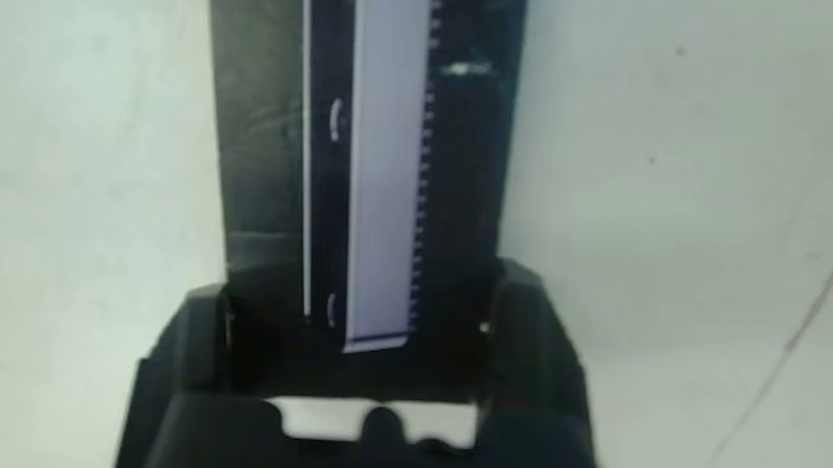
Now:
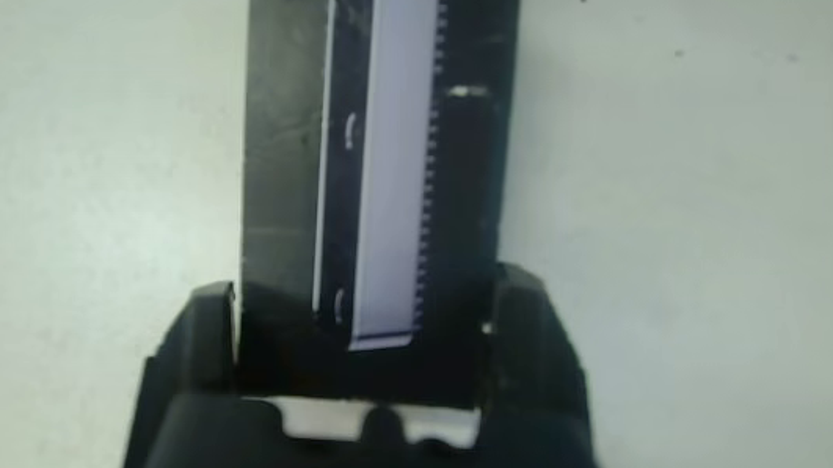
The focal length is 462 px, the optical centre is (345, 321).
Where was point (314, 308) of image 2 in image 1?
moved
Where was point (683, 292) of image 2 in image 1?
out of view
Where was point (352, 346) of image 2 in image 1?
moved
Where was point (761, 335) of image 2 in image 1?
out of view
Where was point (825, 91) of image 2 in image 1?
out of view
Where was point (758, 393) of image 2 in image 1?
out of view
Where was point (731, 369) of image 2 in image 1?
out of view
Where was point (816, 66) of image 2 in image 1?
out of view
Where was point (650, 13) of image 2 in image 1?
out of view
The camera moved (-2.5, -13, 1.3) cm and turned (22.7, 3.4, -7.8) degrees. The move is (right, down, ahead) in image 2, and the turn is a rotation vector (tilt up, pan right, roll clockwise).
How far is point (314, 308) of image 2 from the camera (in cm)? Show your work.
In image 1: it moved, so can't triangulate
Depth ≈ 9.6 cm
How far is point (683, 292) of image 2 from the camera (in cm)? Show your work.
In image 1: out of view, so can't triangulate
Depth ≈ 12.0 cm
